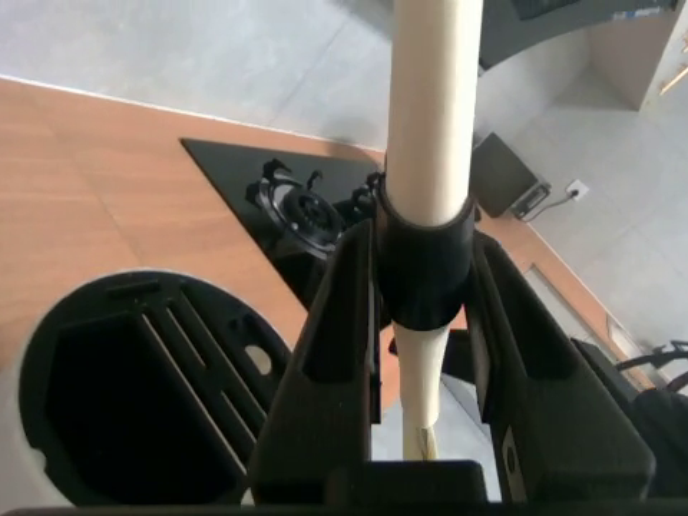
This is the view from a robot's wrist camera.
camera to point x=602, y=134 distance pls
Tell me briefly.
Answer:
Close to 5.7 ft.
By how much does the camera's distance to point x=599, y=123 exceed its distance to point x=78, y=314? Tell me briefly.
Answer:
The gap is 5.0 ft.
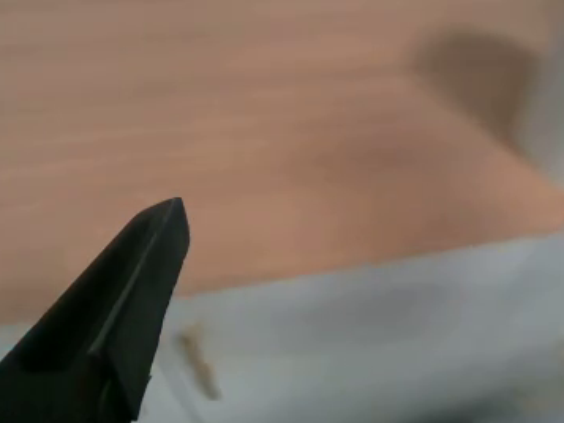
camera to point x=334, y=95 distance pls
Tell me briefly.
Answer:
Close to 1.9 ft.
By how much does the camera's distance to point x=45, y=7 exceed its distance to point x=229, y=371? Tell me briefly.
Answer:
The gap is 0.4 ft.
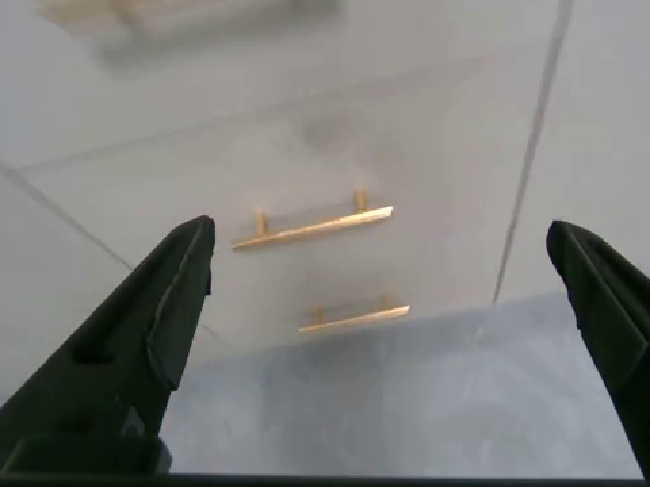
camera to point x=630, y=83 distance pls
Tell me briefly.
Answer:
Close to 1.2 ft.
